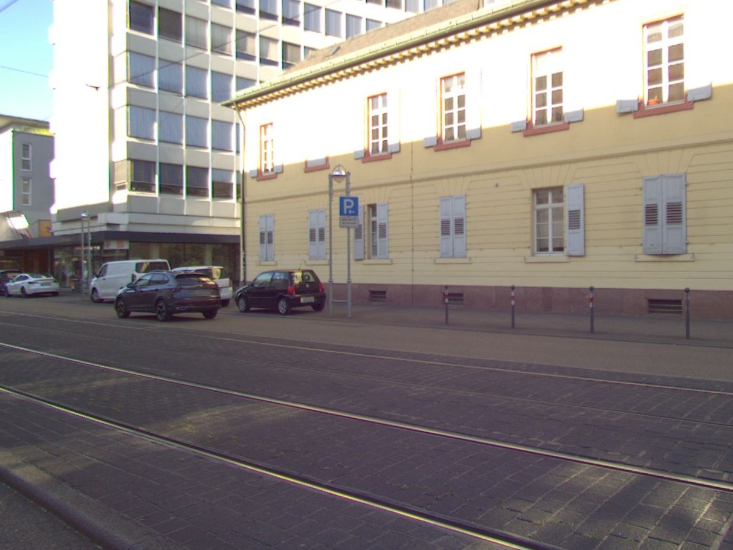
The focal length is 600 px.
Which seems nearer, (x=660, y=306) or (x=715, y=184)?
(x=715, y=184)

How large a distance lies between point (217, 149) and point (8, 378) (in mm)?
35298

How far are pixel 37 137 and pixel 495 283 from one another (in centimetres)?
4896

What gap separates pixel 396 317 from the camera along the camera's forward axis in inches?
719

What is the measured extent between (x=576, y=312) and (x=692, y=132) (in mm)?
5613

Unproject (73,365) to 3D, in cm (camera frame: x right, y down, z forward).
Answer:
(-440, 132, 969)

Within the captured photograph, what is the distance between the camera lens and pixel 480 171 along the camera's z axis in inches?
750

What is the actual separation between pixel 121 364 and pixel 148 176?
105 ft

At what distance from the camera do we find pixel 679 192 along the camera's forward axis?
14.6 m

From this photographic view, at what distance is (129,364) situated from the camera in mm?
9416

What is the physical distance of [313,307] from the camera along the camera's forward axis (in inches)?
821

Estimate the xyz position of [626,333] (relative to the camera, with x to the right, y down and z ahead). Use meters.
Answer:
(5.54, 1.23, 12.37)

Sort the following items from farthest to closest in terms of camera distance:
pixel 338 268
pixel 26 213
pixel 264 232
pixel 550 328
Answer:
pixel 26 213 > pixel 264 232 > pixel 338 268 > pixel 550 328

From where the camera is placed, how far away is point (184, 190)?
40516 mm

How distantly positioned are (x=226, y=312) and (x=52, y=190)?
1703 inches

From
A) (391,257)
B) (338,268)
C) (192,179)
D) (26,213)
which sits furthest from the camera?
(26,213)

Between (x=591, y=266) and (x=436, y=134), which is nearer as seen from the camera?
(x=591, y=266)

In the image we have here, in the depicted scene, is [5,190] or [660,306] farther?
[5,190]

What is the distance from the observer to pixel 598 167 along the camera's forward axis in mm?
16221

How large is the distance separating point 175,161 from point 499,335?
3215 centimetres

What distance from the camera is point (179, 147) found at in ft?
133

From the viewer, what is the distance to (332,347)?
36.0 feet

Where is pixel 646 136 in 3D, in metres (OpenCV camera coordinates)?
(7.42, -3.57, 15.21)
